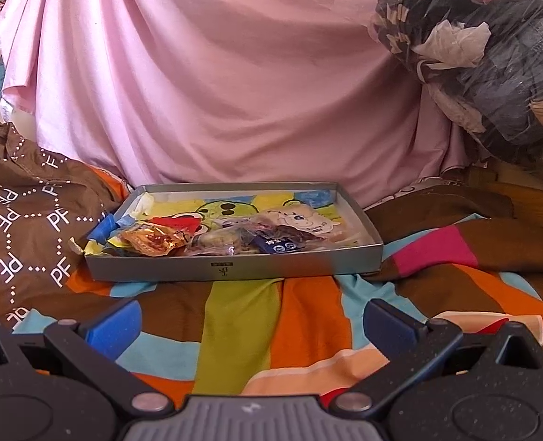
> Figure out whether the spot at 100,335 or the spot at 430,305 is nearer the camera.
spot at 100,335
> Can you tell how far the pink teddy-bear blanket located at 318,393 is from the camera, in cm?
Not visible
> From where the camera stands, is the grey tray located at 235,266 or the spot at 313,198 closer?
grey tray located at 235,266
